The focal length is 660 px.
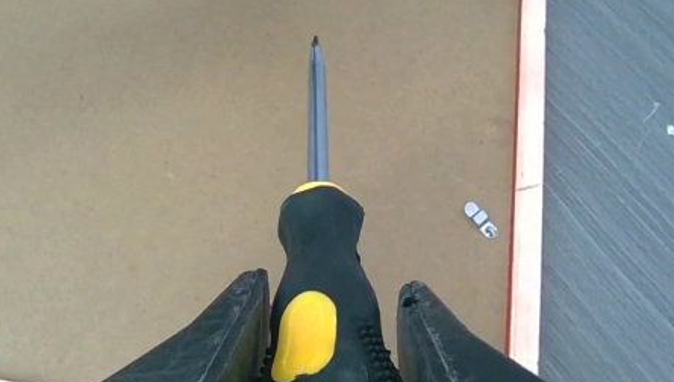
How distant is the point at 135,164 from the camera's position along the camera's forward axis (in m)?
0.363

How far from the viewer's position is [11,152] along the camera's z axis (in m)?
0.364

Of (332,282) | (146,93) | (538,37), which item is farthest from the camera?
(538,37)

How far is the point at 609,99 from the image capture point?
1.351 ft

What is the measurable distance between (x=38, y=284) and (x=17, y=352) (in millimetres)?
35

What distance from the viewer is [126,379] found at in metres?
0.088

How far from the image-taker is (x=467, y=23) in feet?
1.388

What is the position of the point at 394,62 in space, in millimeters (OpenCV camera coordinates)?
(35, -78, 405)

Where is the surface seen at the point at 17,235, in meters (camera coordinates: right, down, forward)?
(-0.167, 0.023, 0.342)

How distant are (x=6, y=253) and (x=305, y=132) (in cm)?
17.0

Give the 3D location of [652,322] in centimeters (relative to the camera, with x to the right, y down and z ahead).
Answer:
(17.0, 7.1, 34.8)

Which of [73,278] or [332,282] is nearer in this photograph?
[332,282]

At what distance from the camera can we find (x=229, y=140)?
37.3 centimetres

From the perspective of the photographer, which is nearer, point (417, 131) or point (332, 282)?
point (332, 282)

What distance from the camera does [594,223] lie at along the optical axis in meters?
0.373

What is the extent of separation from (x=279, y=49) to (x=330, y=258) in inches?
11.30

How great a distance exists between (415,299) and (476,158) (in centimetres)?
26.2

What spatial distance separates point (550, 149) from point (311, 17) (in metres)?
0.169

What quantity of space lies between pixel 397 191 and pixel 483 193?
0.162 ft

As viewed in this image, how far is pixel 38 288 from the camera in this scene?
1.082ft

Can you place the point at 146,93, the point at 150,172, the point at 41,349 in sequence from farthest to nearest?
the point at 146,93, the point at 150,172, the point at 41,349

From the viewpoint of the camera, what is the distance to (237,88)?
1.277 feet

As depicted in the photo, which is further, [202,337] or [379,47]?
[379,47]
